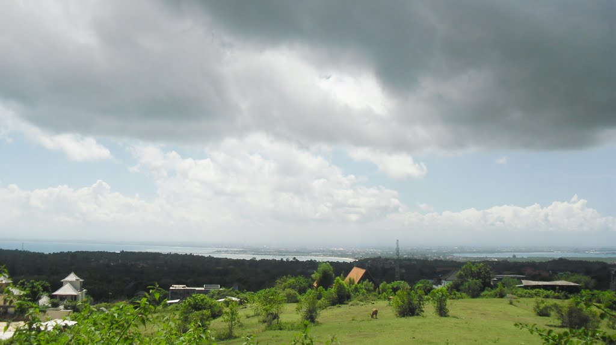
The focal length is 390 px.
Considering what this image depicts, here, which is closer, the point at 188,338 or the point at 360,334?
the point at 188,338

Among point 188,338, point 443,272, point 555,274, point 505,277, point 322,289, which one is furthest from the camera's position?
point 443,272

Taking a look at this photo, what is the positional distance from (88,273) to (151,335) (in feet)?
233

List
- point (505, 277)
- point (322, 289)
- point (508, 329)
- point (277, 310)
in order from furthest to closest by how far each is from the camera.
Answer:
point (505, 277)
point (322, 289)
point (277, 310)
point (508, 329)

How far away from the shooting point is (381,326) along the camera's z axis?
18.7 m

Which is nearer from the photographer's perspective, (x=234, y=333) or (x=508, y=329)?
(x=508, y=329)

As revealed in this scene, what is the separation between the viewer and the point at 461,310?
22734 millimetres

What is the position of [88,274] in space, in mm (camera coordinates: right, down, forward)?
(-35934, 16615, 62969)

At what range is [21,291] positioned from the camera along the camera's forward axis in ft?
14.2

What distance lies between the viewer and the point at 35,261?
79625mm

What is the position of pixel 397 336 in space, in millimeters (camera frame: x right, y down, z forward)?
(3634, 6680, 15672)

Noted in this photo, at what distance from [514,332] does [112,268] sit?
75135 millimetres

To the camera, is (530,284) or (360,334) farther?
(530,284)

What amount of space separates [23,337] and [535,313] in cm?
2427

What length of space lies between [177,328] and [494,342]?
43.6ft

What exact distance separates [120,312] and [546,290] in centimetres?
3725

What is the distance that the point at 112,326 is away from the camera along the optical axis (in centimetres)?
413

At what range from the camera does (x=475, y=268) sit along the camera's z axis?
38.4m

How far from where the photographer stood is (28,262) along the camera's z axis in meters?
76.5

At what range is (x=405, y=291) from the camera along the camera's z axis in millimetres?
22156

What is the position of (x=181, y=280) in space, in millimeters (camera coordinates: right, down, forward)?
(-21915, 18725, 67000)

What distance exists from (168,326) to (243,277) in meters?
66.1

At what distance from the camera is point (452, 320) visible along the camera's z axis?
62.9 ft
